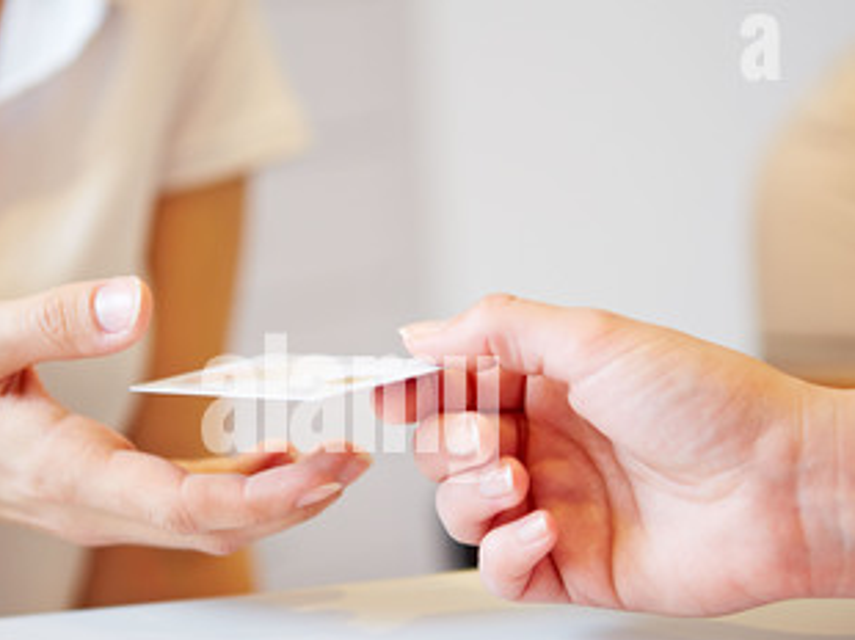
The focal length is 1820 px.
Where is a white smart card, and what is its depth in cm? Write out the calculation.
Pixel: (290, 376)
Edges: (131, 387), (439, 368)
Size in pixels = √((439 − 131)² + (387 − 368)²) = 309 px
Actual size ≈ 8.3 cm
Distance from the camera = focal length × actual size / size in pixels = 1820 × 8.3 / 309 = 48.9 cm
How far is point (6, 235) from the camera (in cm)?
67.1
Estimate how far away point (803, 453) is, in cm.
46.2
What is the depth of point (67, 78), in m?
0.67
